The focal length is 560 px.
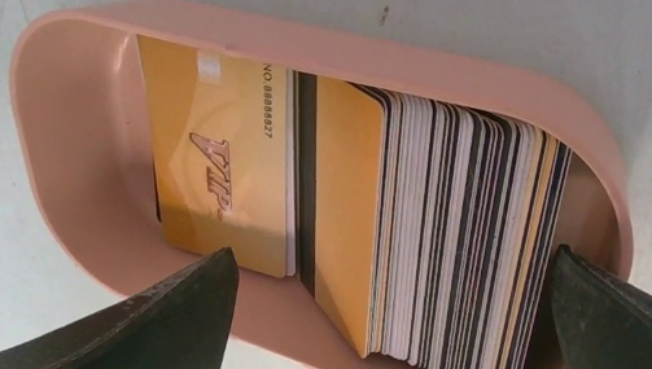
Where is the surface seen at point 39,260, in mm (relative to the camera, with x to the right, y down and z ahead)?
(-145, 40, 304)

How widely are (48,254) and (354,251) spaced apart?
0.199 m

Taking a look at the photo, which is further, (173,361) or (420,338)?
(420,338)

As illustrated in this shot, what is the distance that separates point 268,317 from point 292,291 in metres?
0.014

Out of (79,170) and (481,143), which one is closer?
(481,143)

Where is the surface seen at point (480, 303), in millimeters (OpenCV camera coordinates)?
(42, 33, 148)

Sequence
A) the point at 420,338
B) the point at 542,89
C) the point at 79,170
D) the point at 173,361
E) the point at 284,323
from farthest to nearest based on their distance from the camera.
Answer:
the point at 79,170 > the point at 284,323 > the point at 420,338 > the point at 542,89 > the point at 173,361

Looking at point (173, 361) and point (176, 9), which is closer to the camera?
point (173, 361)

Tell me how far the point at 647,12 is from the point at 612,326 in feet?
0.274

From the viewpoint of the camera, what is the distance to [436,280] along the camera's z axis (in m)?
0.152

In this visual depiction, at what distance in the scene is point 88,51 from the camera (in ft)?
0.663

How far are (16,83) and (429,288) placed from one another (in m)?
0.141

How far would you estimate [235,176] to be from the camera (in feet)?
0.649

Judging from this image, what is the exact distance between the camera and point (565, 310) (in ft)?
0.425

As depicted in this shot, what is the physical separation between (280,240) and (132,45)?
0.086m

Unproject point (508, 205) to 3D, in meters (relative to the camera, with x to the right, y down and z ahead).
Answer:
(0.045, 0.005, 0.133)

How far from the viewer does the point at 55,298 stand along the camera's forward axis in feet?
1.028

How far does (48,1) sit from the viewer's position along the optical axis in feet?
0.743

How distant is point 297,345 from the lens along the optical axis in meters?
0.185

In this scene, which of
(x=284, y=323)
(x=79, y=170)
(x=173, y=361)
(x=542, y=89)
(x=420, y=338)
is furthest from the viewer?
(x=79, y=170)

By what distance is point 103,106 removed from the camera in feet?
0.713

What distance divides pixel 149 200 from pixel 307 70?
0.393ft

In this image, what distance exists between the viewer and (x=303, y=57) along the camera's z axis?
0.140 meters
